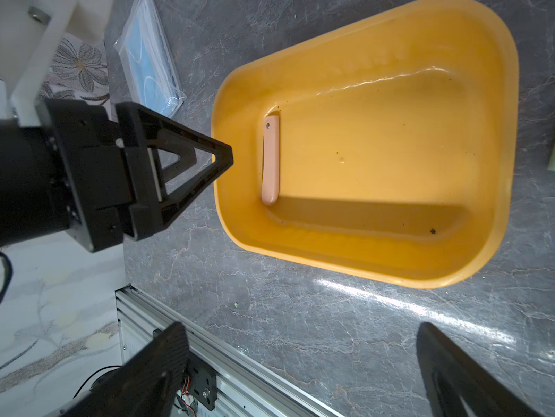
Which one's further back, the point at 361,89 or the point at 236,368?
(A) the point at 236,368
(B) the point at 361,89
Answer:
(A)
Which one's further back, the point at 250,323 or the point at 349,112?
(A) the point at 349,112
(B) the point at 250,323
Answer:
(B)
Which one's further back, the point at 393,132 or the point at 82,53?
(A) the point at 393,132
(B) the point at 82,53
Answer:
(B)
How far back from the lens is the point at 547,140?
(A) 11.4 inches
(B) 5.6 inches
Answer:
(B)
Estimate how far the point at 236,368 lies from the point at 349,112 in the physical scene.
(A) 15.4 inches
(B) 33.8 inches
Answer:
(A)
